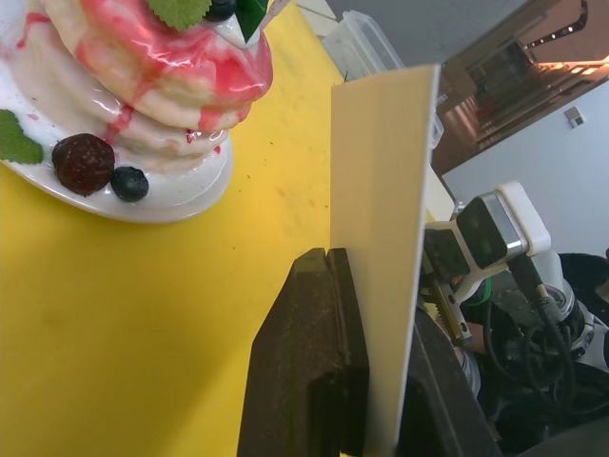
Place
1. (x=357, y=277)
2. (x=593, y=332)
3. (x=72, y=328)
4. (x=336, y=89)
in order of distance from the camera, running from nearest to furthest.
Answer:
(x=357, y=277) → (x=336, y=89) → (x=72, y=328) → (x=593, y=332)

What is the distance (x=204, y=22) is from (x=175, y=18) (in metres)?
0.015

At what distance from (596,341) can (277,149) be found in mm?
305

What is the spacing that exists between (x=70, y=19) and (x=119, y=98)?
25mm

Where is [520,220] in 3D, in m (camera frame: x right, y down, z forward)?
(0.124, -0.002, 0.211)

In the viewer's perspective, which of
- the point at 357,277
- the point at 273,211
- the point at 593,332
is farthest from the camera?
the point at 593,332

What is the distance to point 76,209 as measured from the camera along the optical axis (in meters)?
0.144

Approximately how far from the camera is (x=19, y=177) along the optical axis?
0.133 m

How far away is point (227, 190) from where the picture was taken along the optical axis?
20.6 cm

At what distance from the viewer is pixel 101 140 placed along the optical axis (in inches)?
5.08

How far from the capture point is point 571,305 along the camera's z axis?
0.305m

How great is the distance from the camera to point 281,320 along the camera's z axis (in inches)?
2.56

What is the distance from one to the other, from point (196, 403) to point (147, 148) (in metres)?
0.097

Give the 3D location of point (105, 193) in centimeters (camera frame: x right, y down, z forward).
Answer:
(-7.2, -1.1, 13.4)

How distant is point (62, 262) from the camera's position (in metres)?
0.131

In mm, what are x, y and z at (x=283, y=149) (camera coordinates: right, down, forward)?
(-15, -54, 271)

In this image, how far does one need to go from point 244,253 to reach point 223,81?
93 millimetres

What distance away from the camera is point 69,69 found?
0.120m

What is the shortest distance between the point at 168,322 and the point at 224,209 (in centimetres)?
7.1

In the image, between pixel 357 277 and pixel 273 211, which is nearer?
pixel 357 277

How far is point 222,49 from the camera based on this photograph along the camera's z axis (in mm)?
128

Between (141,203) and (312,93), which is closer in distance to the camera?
(141,203)

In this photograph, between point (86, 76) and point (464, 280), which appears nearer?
point (86, 76)
